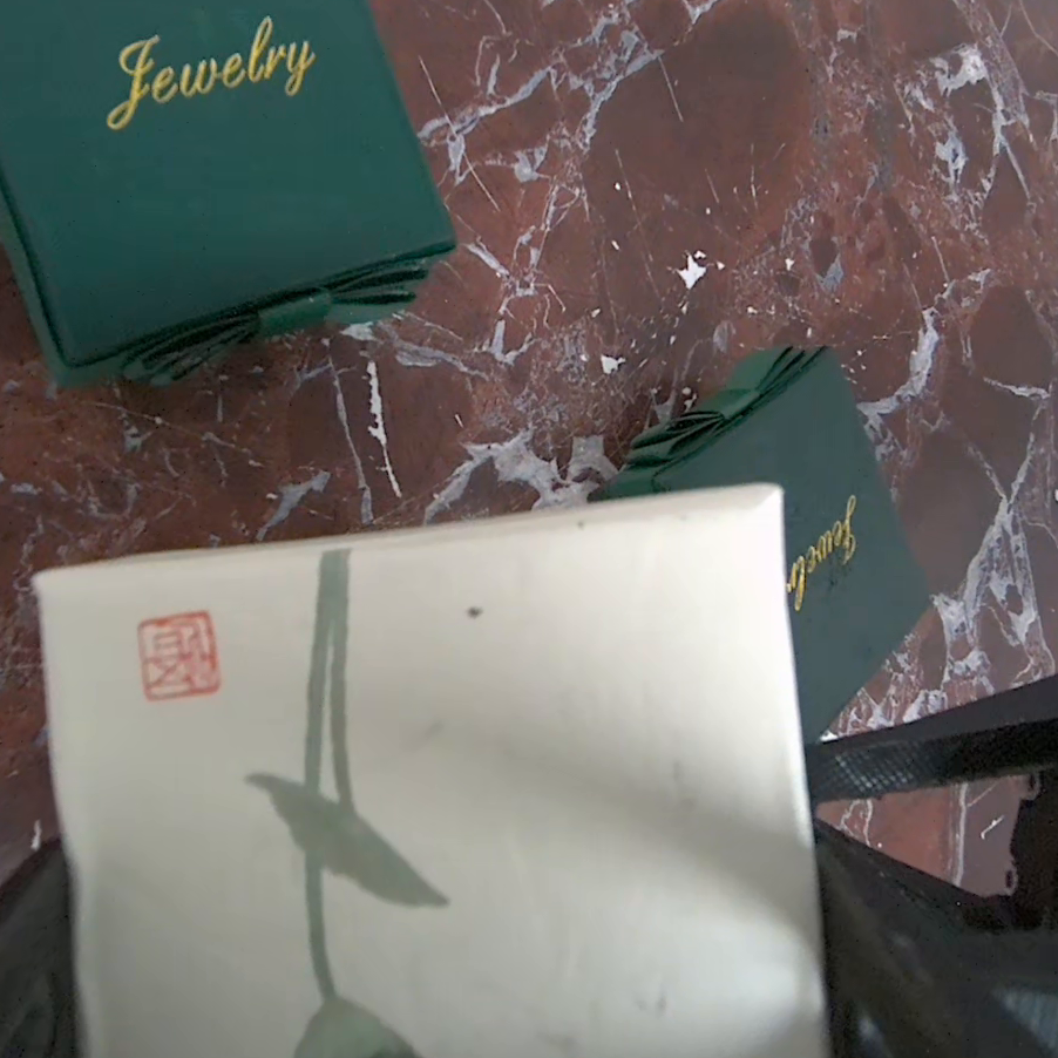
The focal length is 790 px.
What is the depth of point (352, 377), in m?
0.198
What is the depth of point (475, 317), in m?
0.219
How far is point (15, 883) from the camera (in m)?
0.084
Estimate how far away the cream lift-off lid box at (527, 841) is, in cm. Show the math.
Real span ≈ 8.2 cm
Edge pixels: (71, 882), (807, 816)
Apparent span = √((807 - 71)² + (882 - 816)²) = 739 px
Depth = focal length × real span / apparent span = 790 × 8.2 / 739 = 8.8 cm
